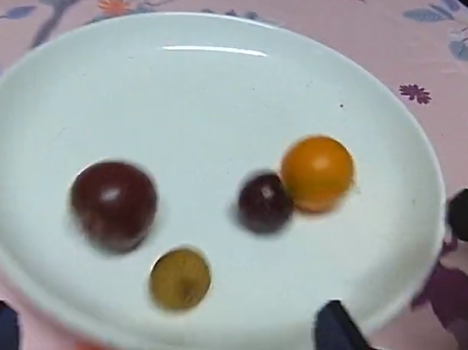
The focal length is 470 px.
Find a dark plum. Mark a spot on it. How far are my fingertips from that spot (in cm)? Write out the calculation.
Where the fingertips would meet: pixel (165, 311), depth ≈ 13.1 cm
Dark plum: pixel (110, 194), depth ≈ 19.6 cm
Ahead = object depth - fingertip depth = 19.6 - 13.1 = 6.5 cm
Right of the fingertips ≈ -2.3 cm
Down from the fingertips ≈ -3.2 cm
Straight-line distance = √(ahead² + right² + down²) = √(6.5² + (-2.3)² + (-3.2)²) = 7.6 cm
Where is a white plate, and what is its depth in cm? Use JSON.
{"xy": [203, 101], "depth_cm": 29.8}
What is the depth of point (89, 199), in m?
0.199
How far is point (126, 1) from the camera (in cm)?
37.8
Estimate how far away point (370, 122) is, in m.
0.283
